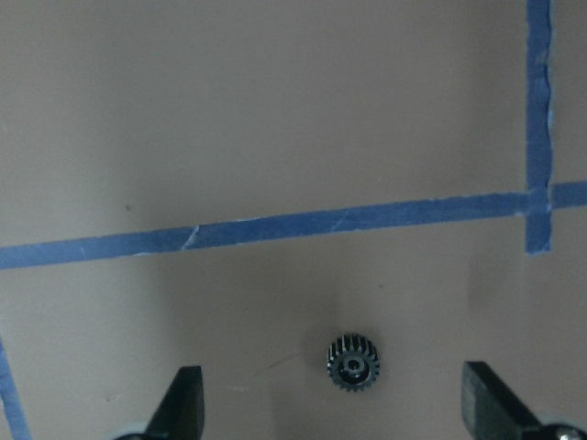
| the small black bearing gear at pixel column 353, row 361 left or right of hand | Right. |
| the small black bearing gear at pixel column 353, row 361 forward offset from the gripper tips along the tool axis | 0.023 meters. |
